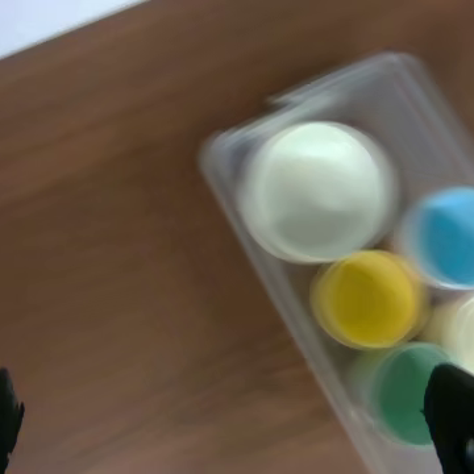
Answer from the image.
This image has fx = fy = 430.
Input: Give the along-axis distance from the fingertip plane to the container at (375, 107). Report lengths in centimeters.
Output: 38.7 centimeters.
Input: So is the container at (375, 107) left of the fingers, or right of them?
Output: Right.
